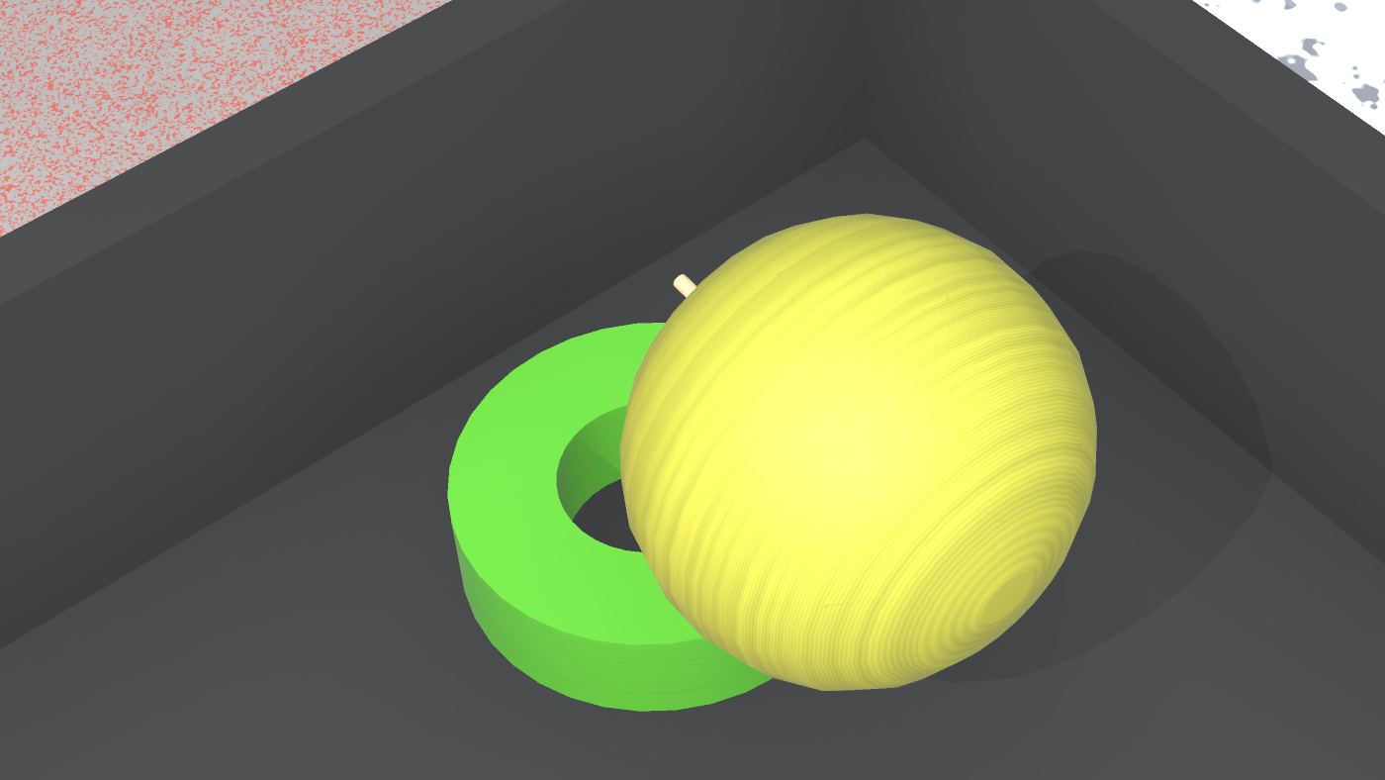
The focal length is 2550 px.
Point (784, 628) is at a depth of 35.7 cm.
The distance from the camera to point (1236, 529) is 43.5 cm.
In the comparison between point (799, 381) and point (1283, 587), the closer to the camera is point (799, 381).
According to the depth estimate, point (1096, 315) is 46.3 cm from the camera.
